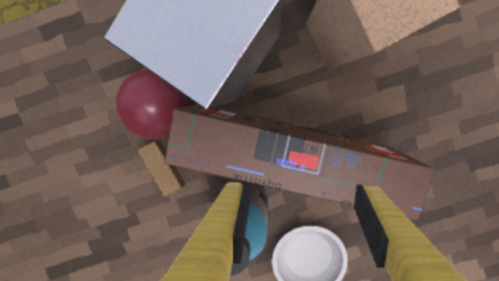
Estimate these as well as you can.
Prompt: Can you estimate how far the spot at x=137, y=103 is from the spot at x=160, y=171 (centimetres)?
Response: 8.6 cm

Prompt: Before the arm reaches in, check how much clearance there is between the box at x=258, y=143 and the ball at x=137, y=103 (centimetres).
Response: 0.8 cm

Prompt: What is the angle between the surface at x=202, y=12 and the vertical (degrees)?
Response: 90 degrees

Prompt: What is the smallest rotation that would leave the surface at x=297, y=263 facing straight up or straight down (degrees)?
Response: 0 degrees

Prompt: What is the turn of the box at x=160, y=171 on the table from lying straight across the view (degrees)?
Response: 62 degrees

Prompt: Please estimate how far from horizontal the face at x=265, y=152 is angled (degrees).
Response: 0 degrees

